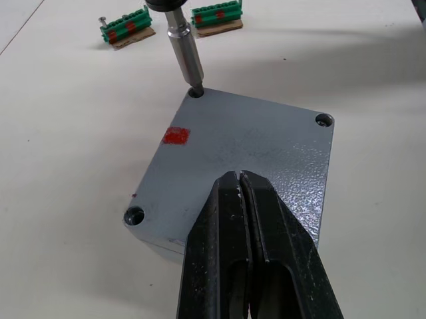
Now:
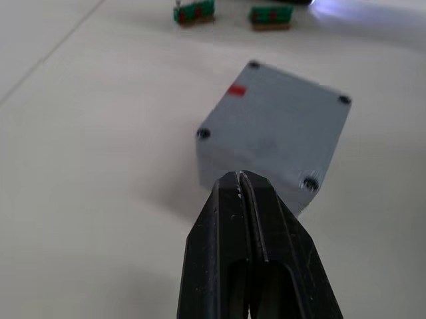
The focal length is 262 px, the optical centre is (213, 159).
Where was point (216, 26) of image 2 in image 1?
[156, 39]
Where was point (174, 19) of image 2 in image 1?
[104, 40]
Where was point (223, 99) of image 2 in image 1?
[157, 154]
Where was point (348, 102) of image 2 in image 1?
[329, 122]
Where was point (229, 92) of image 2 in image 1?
[165, 142]
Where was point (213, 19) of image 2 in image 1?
[152, 30]
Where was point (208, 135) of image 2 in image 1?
[141, 217]
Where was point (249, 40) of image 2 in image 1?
[198, 49]
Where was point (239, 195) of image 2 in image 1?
on the gripper
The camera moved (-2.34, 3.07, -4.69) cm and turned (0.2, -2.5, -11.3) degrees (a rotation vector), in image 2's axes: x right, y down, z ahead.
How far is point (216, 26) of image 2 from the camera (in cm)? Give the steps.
Match in image 1: (156, 39)
Lens distortion: small
With the camera's turn undone = (156, 39) rotated by (-0.2, 2.5, 11.3) degrees = (192, 33)
Shift in x = 192 − 216 = -24 px
Pixels from centre = 192 − 213 = -21 px
Depth = (focal length × move right − pixels from centre × move ahead) / shift = (262 × (-2.34) − (-21) × (-4.69)) / (-24) = (-613.08 − 98.49) / (-24) = -711.57 / (-24) = 29.6 cm
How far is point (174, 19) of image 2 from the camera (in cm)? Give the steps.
Match in image 1: (104, 40)
Lens distortion: small
With the camera's turn undone = (104, 40) rotated by (-0.2, 2.5, 11.3) degrees = (142, 25)
Shift in x = 142 − 174 = -32 px
Pixels from centre = 142 − 213 = -71 px
Depth = (focal length × move right − pixels from centre × move ahead) / shift = (262 × (-2.34) − (-71) × (-4.69)) / (-32) = (-613.08 − 332.99) / (-32) = -946.07 / (-32) = 29.6 cm
